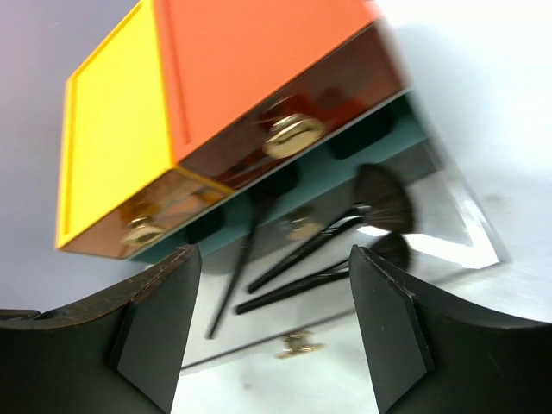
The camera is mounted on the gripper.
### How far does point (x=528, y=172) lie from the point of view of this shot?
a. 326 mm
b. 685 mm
a

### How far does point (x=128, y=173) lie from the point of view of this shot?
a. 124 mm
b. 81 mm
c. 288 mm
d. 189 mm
c

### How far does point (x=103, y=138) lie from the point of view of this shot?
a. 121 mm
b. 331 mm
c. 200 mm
b

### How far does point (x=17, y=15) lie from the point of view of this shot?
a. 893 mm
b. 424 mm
b

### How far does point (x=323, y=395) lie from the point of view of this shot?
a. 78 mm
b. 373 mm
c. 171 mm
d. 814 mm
b

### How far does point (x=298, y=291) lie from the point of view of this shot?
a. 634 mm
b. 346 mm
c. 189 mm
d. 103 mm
b

